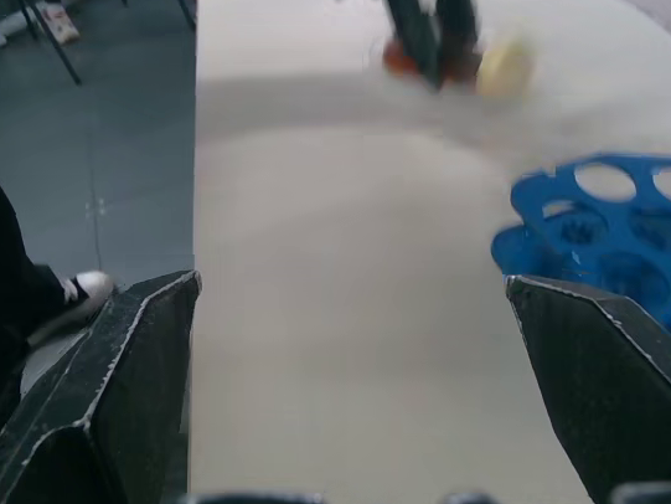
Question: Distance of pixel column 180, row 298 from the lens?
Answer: Roughly 8.6 cm.

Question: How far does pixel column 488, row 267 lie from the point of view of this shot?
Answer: 26.1 cm or so.

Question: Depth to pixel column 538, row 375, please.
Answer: Looks like 9.1 cm.

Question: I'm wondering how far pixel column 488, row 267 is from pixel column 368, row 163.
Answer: Looks like 10.1 cm.

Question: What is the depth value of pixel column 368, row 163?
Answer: It's 31.1 cm away.

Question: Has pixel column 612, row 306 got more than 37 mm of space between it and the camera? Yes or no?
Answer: yes

